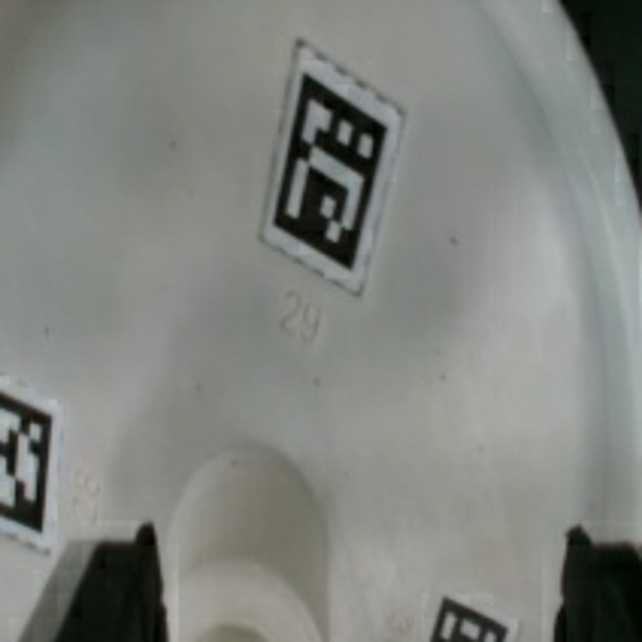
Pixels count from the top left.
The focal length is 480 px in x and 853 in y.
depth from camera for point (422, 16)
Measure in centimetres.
10.0 centimetres, roughly.

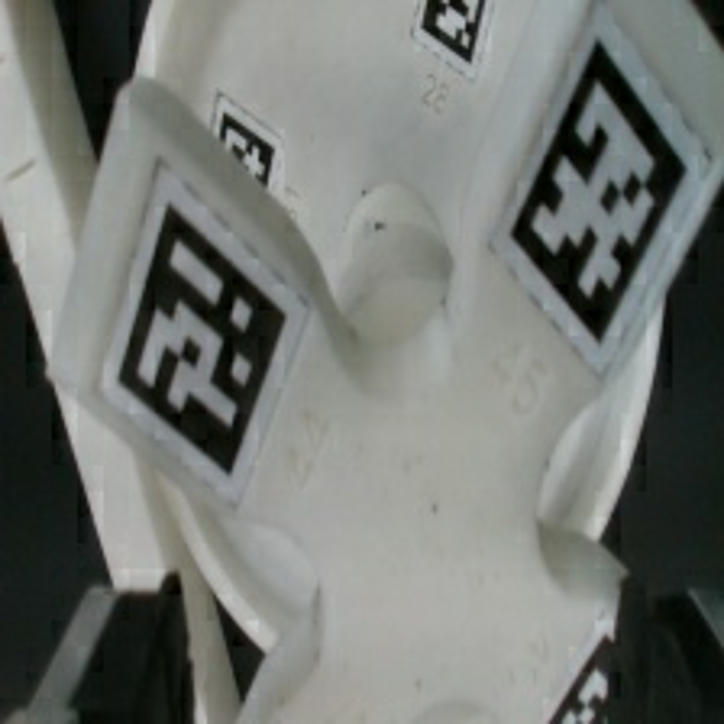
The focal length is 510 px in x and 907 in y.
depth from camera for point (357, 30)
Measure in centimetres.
18.9 centimetres, roughly.

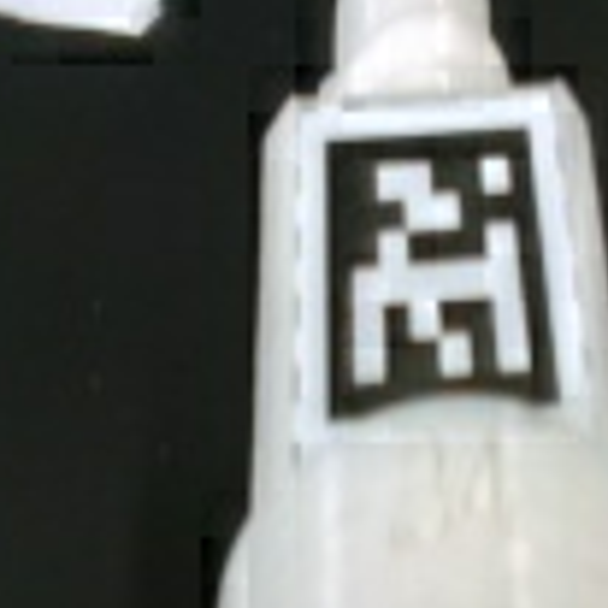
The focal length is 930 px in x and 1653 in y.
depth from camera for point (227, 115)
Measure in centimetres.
13.9 centimetres, roughly.

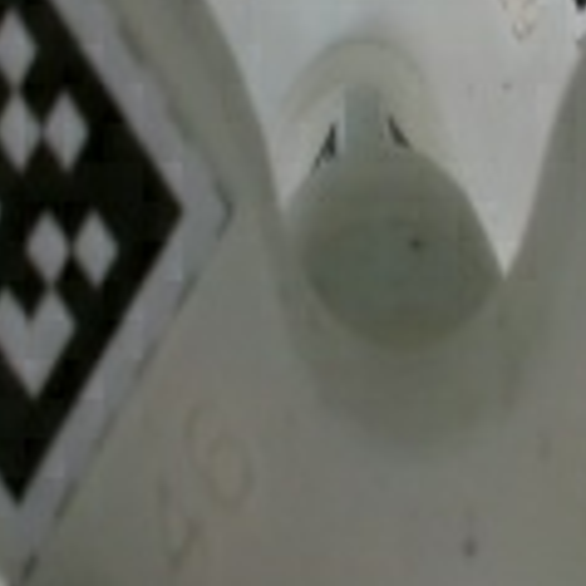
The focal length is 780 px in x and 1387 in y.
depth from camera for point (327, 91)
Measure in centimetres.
15.4 centimetres, roughly.

